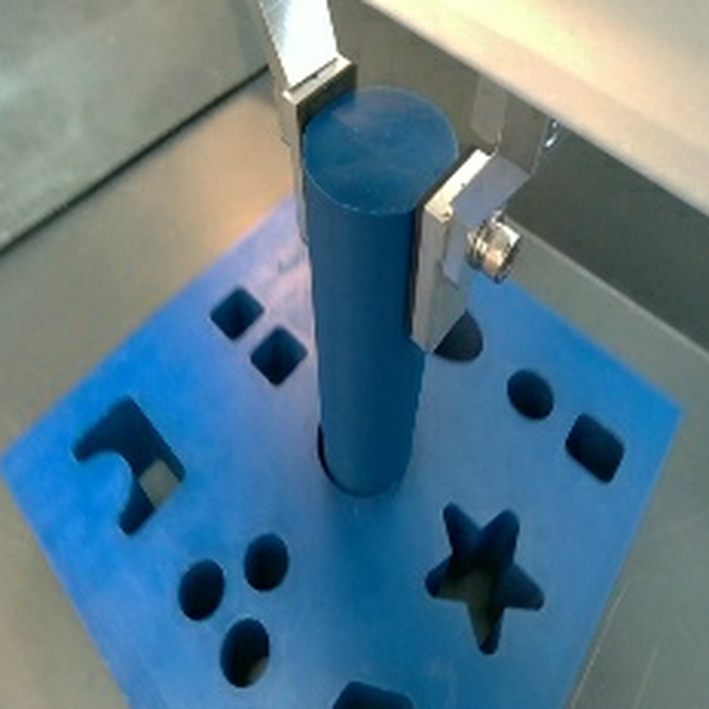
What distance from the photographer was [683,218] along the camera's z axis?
0.283 meters

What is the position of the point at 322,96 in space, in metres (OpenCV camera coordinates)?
(-0.008, -0.050, 0.123)

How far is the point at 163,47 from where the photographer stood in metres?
0.401

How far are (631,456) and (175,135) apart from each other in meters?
0.378

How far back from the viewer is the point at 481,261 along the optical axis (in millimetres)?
106

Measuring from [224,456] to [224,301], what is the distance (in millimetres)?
73

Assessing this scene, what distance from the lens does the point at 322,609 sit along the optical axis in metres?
0.181

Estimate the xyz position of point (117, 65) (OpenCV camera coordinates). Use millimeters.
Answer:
(-190, -174, 380)

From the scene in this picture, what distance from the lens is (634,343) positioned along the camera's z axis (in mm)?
305

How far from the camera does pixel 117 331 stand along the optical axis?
30.4 centimetres

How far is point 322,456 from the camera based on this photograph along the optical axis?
0.216 metres

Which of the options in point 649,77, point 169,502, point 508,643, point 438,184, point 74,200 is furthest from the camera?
point 74,200

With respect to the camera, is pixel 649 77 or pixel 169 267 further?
pixel 169 267

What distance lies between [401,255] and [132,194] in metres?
0.321

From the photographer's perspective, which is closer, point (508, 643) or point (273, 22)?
point (273, 22)

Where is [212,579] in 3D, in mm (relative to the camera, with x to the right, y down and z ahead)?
(-59, 70, 196)

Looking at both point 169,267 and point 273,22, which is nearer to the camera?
point 273,22

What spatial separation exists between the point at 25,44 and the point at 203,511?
315mm

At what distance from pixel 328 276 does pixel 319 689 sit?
0.113m

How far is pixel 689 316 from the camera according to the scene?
0.301 metres

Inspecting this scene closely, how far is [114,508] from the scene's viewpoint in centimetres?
19.9

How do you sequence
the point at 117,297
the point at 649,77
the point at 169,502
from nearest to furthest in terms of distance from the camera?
the point at 649,77 → the point at 169,502 → the point at 117,297

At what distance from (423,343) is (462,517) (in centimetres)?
9.5
